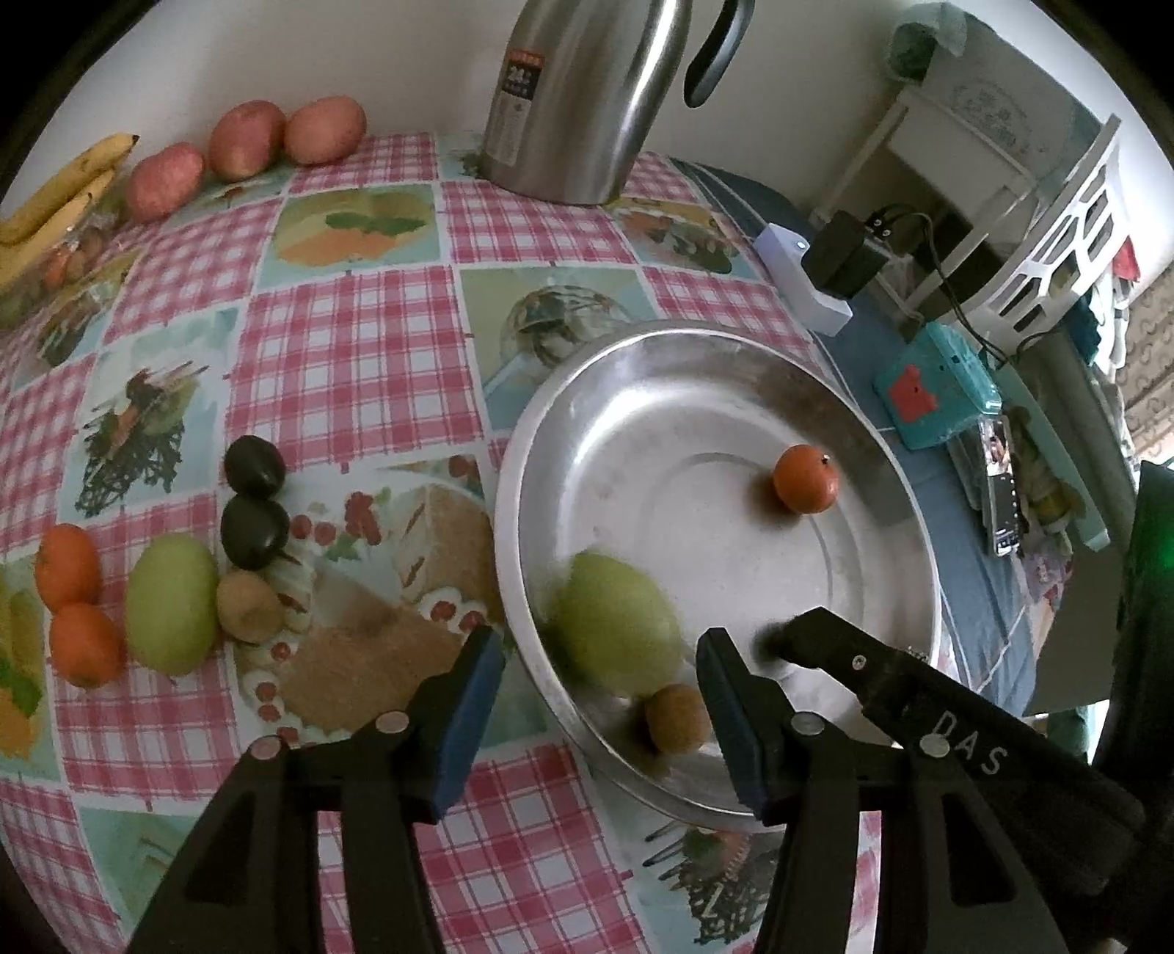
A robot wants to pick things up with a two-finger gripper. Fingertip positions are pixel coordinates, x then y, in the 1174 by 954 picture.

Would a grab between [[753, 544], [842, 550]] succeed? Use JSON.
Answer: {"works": false, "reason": "misses"}

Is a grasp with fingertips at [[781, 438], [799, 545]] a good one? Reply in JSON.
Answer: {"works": true}

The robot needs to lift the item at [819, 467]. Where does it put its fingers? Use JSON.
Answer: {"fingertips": [[762, 443], [820, 535]]}

